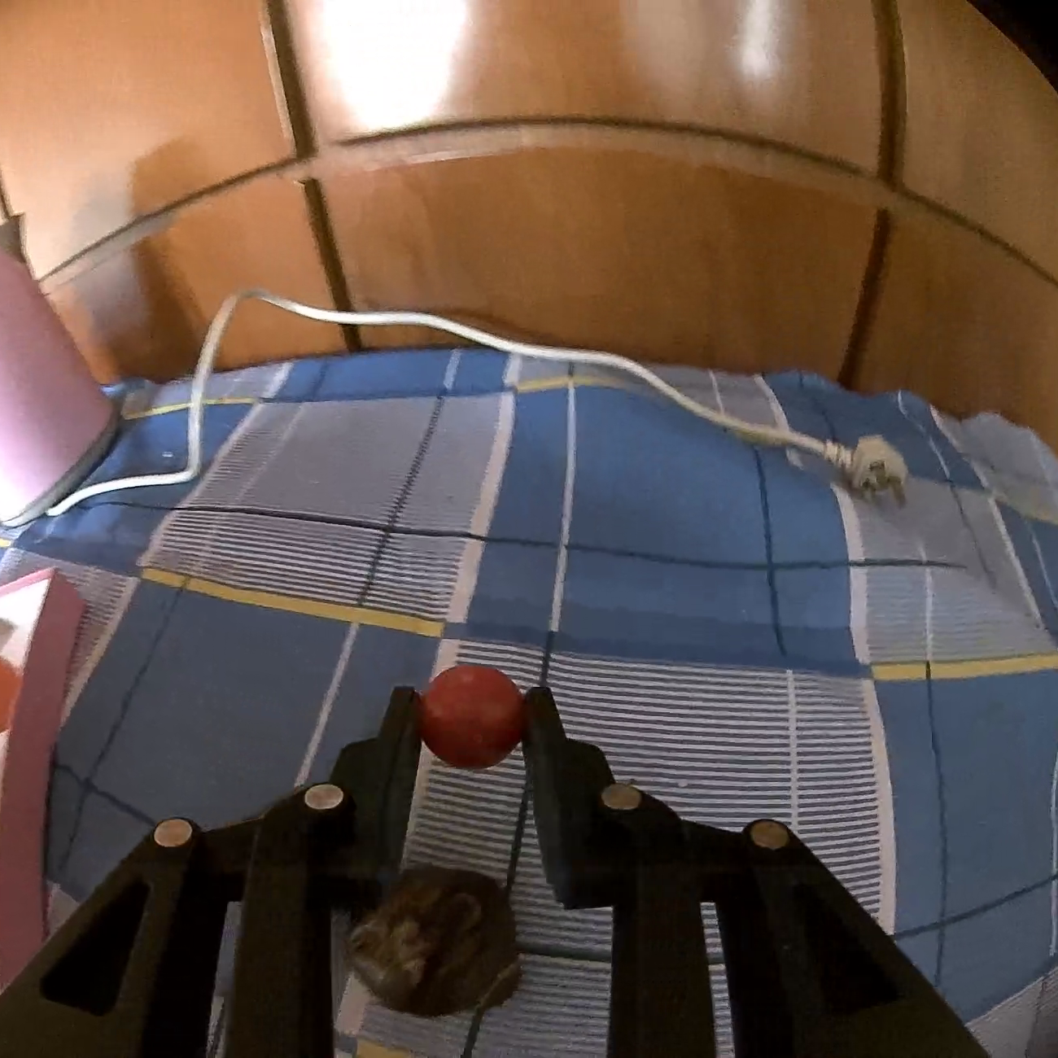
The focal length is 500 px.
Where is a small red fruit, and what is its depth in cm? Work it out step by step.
Location: (471, 714)
Edge pixels: (471, 664), (471, 770)
Span in pixels = 770 - 664 = 106 px
Real span ~ 2.4 cm
Depth = focal length * real span / span in pixels = 500 * 2.4 / 106 = 11.3 cm
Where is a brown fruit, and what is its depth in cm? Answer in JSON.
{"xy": [437, 949], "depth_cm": 10.0}
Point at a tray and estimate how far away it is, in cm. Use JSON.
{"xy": [46, 692], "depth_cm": 16.7}
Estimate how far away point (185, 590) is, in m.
0.217
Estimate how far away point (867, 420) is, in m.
0.256
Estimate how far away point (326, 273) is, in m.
0.316
